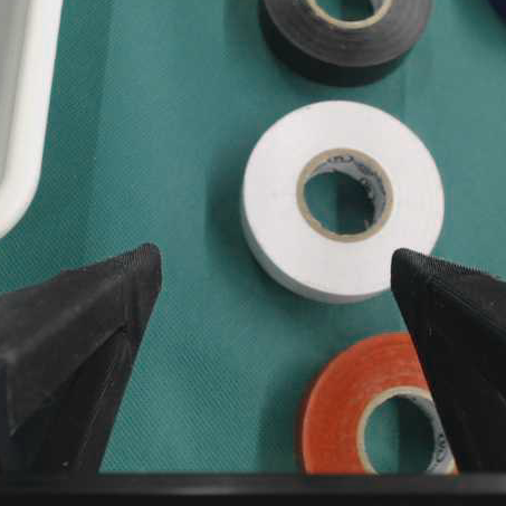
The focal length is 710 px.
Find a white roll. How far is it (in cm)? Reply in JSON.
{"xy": [355, 140], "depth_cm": 27.2}
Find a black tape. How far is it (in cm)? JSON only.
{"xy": [331, 54], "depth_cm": 28.1}
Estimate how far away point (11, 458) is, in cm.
9.8
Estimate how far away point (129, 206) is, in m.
0.271
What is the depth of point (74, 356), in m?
0.117
